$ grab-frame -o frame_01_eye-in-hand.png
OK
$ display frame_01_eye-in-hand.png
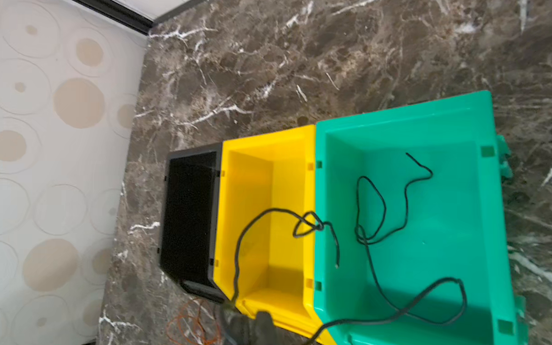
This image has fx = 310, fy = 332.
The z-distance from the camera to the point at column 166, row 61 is 61.1 cm.
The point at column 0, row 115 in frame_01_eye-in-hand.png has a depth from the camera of 54.9 cm.
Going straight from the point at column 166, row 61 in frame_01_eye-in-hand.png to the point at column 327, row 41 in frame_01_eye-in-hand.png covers 38.6 cm.
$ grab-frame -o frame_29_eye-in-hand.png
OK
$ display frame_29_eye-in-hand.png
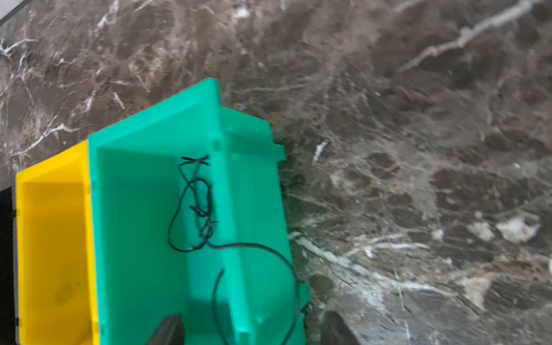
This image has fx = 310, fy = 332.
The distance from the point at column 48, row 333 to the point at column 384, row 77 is 33.5 cm.
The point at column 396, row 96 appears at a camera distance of 19.1 cm.
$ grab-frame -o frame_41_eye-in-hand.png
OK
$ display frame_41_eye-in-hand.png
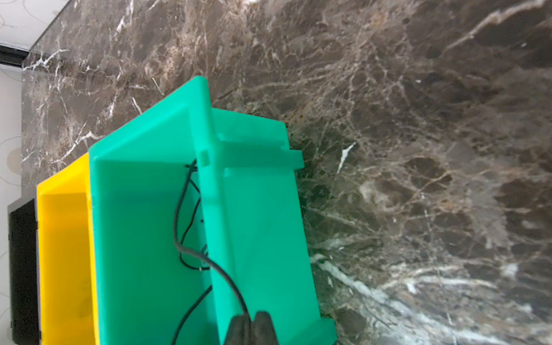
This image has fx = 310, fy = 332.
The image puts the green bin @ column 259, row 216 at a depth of 14.8 cm.
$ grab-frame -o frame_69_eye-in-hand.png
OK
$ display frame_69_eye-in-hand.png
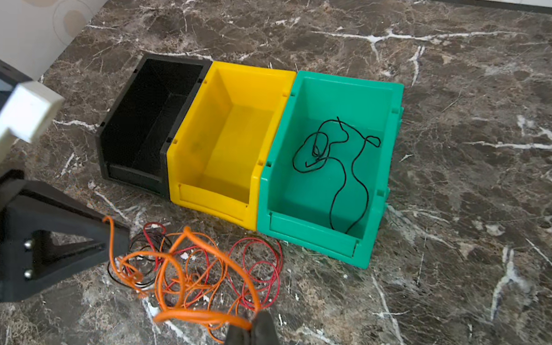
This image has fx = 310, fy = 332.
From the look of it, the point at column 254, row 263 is 36.6 cm from the camera.
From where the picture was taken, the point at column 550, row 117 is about 38.0 cm away.
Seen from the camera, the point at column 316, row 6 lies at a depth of 52.9 cm.
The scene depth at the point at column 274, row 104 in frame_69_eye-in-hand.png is 43.1 cm.
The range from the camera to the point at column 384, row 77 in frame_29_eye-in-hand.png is 19.4 cm.
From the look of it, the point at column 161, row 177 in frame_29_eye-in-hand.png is 25.3 cm from the camera.
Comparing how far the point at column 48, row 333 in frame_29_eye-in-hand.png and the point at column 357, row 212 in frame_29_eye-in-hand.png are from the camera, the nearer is the point at column 357, row 212 in frame_29_eye-in-hand.png.
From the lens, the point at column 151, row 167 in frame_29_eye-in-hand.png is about 24.5 cm away.
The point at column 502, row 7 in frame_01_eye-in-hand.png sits 25.9 cm from the camera.
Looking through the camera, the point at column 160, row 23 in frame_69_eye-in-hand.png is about 59.3 cm away.
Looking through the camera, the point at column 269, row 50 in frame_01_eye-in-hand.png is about 42.3 cm away.
